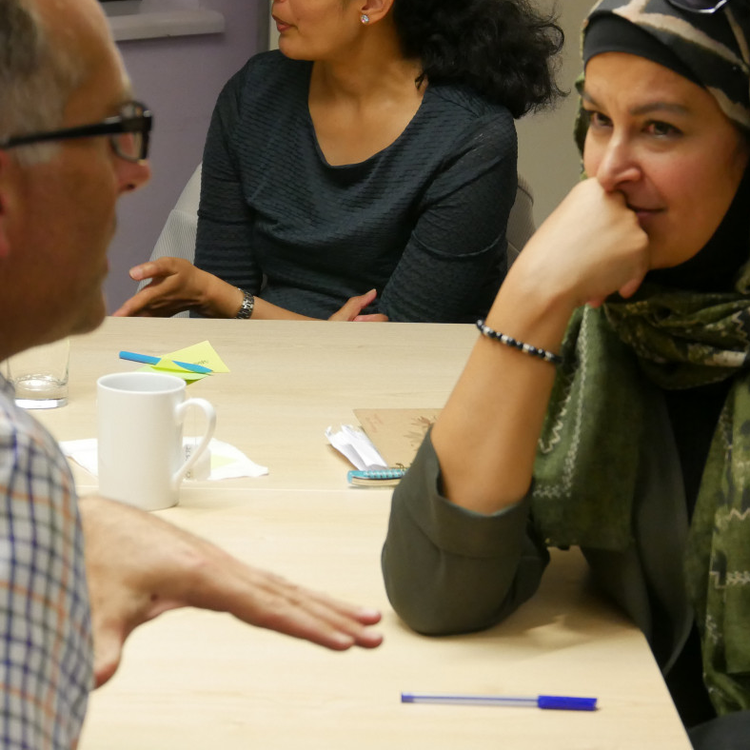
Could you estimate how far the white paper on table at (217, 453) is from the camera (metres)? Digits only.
1.87
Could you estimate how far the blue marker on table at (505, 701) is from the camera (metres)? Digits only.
1.49
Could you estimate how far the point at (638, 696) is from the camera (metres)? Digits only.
1.51
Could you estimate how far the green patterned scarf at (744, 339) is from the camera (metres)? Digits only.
1.64
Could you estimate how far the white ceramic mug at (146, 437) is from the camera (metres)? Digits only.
1.75
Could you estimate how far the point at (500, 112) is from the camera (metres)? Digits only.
2.65
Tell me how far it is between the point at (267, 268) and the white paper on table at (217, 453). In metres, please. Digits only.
0.86
